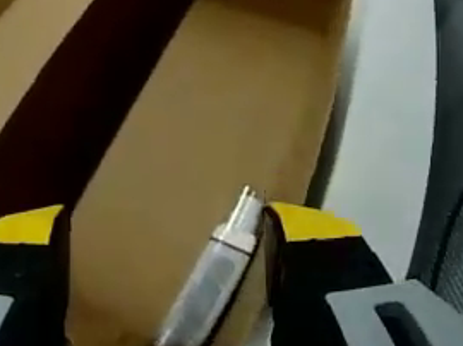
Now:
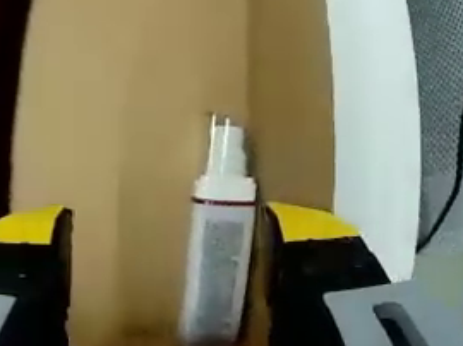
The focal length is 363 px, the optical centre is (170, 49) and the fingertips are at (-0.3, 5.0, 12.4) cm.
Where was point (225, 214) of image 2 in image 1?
[228, 254]
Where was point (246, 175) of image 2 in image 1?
[252, 233]
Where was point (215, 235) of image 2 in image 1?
[215, 265]
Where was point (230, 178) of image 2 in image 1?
[241, 232]
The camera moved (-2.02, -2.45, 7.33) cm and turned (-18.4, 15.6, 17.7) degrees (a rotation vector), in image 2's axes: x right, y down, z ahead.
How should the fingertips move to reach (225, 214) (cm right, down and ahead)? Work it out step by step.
Same point in image 1: (228, 254)
Lens distortion: too large to triangulate
Depth by eye ≈ 14.6 cm
Right of the camera ≈ 2.4 cm
Down from the camera ≈ 7.2 cm
Offset = (right, down, depth) - fingertips = (2.4, 7.2, 14.6) - (-0.3, 5.0, 12.4) = (2.7, 2.2, 2.2) cm
If I closed now, would that point be between the fingertips? no
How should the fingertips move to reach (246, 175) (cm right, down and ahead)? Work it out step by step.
Same point in image 1: (252, 233)
Lens distortion: too large to triangulate
Depth by eye ≈ 15.8 cm
Right of the camera ≈ 3.5 cm
Down from the camera ≈ 5.8 cm
Offset = (right, down, depth) - fingertips = (3.5, 5.8, 15.8) - (-0.3, 5.0, 12.4) = (3.8, 0.8, 3.4) cm
If I closed now, would that point be between the fingertips? no
